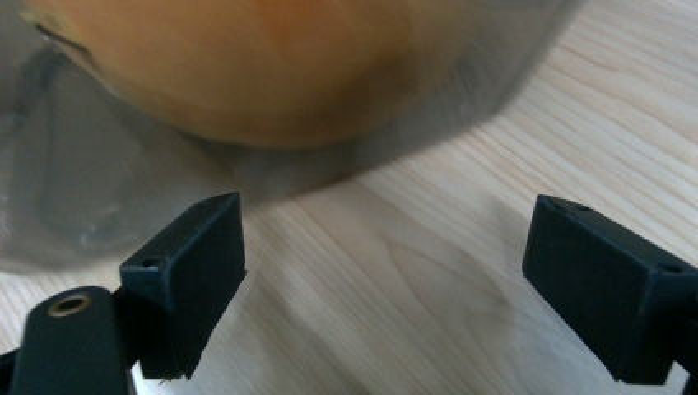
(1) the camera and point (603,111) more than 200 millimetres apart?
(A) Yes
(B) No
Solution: B
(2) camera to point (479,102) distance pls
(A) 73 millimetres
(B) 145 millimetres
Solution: B
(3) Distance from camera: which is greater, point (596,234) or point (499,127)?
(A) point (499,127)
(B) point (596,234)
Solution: A
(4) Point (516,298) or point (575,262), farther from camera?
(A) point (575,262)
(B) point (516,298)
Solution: B
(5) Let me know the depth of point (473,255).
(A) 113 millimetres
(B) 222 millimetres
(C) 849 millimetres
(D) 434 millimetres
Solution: A
